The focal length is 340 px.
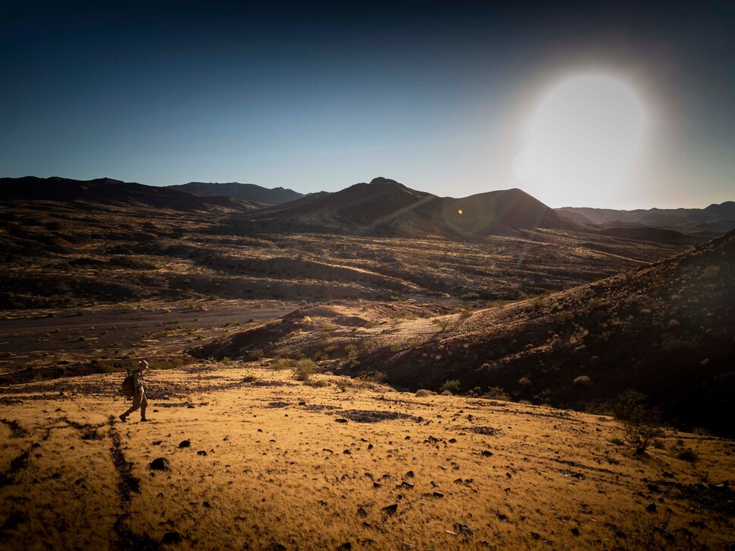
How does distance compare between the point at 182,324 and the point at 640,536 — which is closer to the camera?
the point at 640,536

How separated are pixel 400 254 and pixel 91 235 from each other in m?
70.8

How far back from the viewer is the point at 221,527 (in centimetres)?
455

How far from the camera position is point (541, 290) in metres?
48.2

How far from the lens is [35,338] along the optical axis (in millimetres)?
29807

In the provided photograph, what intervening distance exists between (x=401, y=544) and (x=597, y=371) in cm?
1138

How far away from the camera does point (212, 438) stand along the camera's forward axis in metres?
7.30

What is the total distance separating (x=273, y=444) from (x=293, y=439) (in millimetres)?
580

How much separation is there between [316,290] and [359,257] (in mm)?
22045

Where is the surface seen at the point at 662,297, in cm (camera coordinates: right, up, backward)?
(1289, -98, -1443)

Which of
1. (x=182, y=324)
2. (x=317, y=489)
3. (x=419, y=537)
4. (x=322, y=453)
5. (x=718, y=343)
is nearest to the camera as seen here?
(x=419, y=537)

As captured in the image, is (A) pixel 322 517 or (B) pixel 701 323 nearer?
(A) pixel 322 517

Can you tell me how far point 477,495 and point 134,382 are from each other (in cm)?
814

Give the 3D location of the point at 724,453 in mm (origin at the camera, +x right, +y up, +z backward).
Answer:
(8020, -4000, -7349)

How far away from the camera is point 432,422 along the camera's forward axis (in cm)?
984

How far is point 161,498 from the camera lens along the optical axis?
4.96m

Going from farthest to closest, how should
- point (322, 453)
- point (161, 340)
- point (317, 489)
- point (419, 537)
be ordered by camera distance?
point (161, 340)
point (322, 453)
point (317, 489)
point (419, 537)

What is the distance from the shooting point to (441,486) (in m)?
6.05

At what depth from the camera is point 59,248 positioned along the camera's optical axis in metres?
68.7

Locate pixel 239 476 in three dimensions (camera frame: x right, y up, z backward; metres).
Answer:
(-2.08, -3.30, -5.73)

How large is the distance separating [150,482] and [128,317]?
130 ft

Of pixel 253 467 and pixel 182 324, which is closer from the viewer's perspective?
pixel 253 467

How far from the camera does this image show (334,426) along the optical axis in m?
9.13
